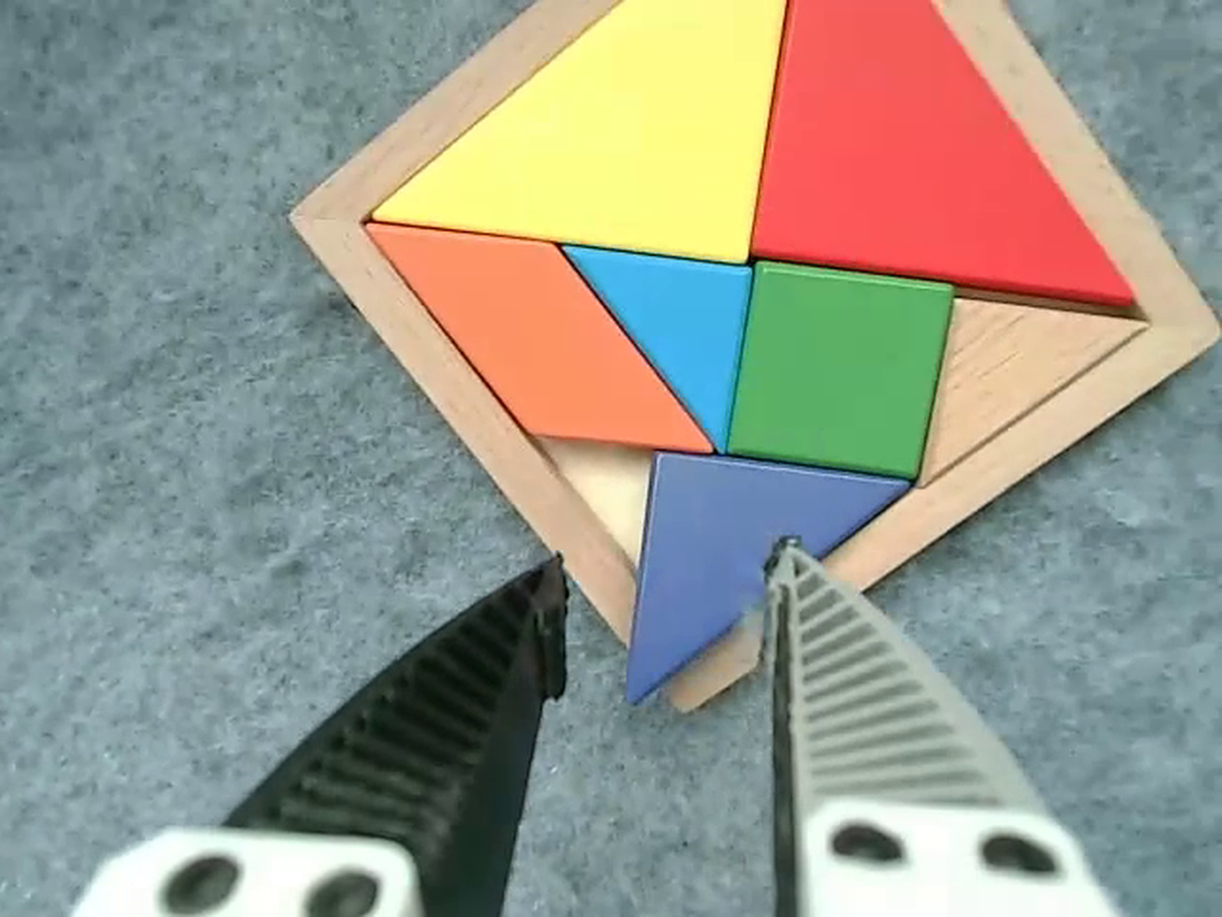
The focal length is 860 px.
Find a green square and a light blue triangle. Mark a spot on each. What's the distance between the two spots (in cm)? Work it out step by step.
Green square: at (842, 348), depth ~ 15.3 cm
Light blue triangle: at (680, 310), depth ~ 15.4 cm
Gap across the image ~ 3.0 cm
Depth gap = 15.4 - 15.3 = 0.1 cm
Total distance = sqrt(gap across the image**2 + depth gap**2) = sqrt(3.0**2 + 0.1**2) = 3.0 cm
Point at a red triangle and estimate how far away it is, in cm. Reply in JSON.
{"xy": [902, 170], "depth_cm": 14.9}
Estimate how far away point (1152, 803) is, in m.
0.173
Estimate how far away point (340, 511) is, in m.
0.174
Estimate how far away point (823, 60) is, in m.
0.146
